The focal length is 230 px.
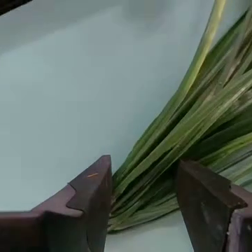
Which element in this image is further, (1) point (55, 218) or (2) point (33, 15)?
(2) point (33, 15)

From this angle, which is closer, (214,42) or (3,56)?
(214,42)

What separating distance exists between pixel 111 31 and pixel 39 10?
0.135ft

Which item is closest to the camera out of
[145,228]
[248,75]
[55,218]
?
[55,218]

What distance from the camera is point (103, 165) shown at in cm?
9.0

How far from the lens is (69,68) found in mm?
120

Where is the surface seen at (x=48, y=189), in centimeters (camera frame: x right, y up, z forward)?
(-4.3, -3.5, 12.6)

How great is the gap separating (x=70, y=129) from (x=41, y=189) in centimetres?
3.9

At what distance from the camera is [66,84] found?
0.395 feet

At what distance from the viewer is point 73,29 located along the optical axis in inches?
4.64

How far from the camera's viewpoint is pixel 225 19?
0.10 m

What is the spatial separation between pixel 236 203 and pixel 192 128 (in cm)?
4.5

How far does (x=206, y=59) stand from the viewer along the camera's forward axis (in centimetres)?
10.5

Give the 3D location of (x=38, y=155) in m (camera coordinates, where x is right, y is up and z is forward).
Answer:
(-0.049, -0.016, 0.126)

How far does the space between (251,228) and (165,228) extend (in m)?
0.07

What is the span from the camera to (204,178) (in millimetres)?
80

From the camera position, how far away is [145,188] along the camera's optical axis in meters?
0.11
